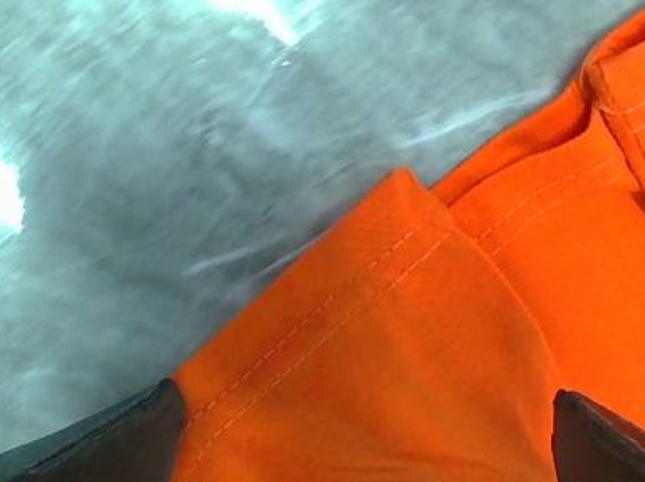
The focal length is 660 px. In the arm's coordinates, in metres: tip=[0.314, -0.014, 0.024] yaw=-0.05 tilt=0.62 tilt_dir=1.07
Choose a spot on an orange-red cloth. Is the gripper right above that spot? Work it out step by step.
Orange-red cloth: at (391, 420)
Spot straight below the gripper: (350, 382)
Gap right in the image ≈ 0.011 m
Gap up in the image ≈ -0.011 m
Image right, in the arm's axes = (cos(yaw), sin(yaw)) = (cos(-0.05), sin(-0.05)) = (0.999, -0.050)
Image up, in the arm's axes = (-sin(yaw), cos(yaw)) = (0.050, 0.999)
Move = gap right × image right + gap up × image up = 0.011 × (0.999, -0.050) + (-0.011) × (0.050, 0.999) = (0.010, -0.012) m
Target = tip + move = (0.314, -0.014) + (0.010, -0.012) = (0.324, -0.026) m
Distance to move = √(0.010² + (-0.012)²) = 0.016 m
Lined up (within 0.02 m)? 0.016 < 0.02, so yes
